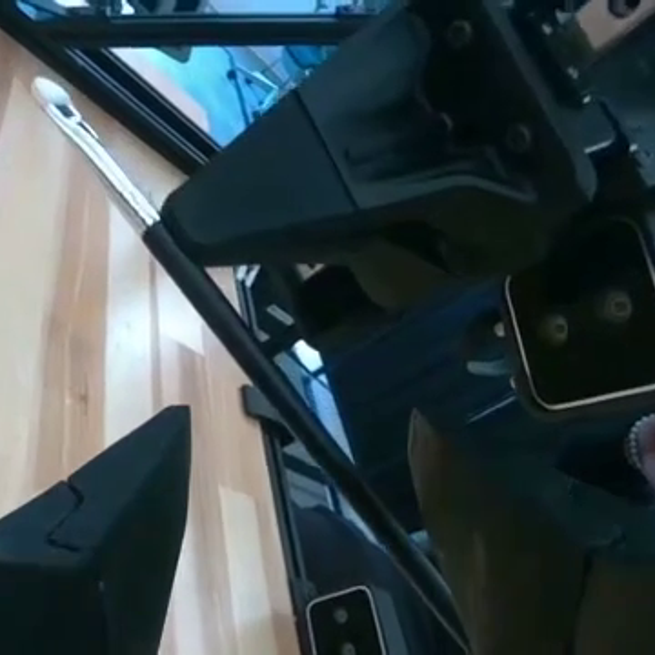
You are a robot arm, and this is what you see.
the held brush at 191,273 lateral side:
left
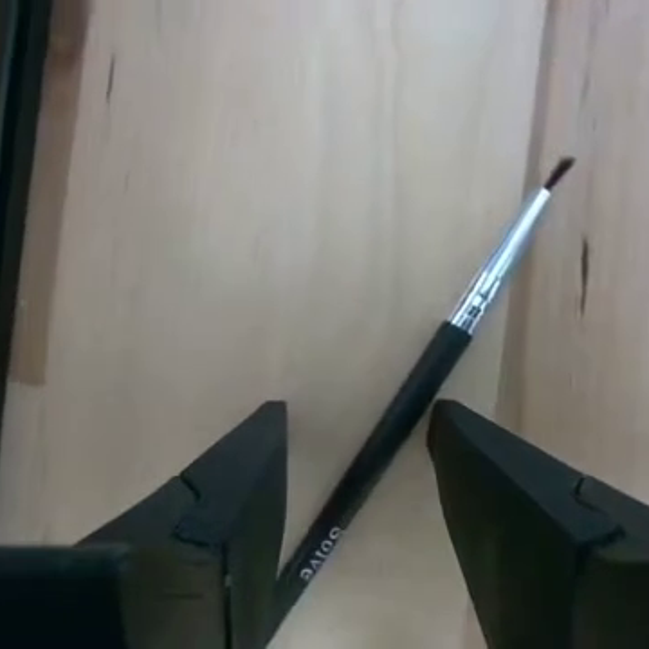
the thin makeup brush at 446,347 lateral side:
right
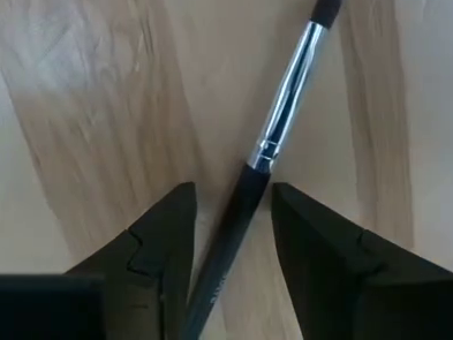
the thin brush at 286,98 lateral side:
right
